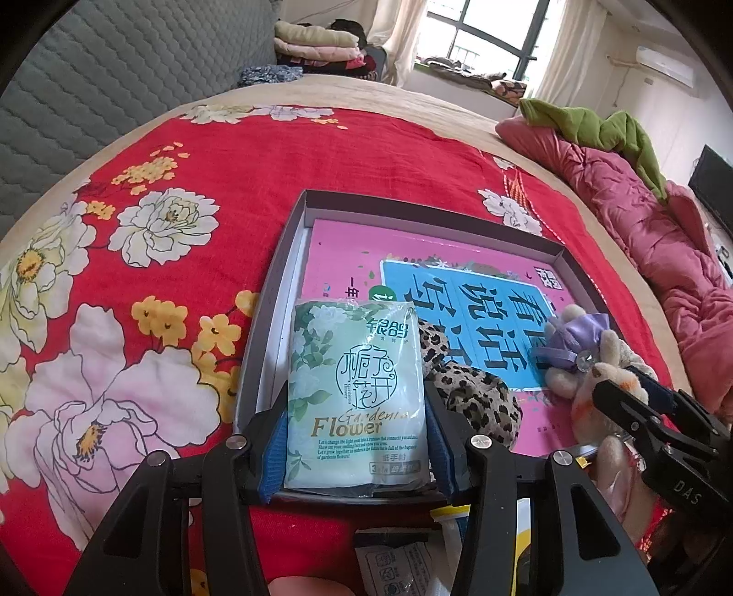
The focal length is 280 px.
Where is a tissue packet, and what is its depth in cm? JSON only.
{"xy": [355, 381], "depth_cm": 10.1}
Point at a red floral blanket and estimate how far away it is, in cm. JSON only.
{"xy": [128, 303], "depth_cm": 13.8}
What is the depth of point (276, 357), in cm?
14.6
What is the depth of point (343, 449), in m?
0.089
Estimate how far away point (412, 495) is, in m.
0.091
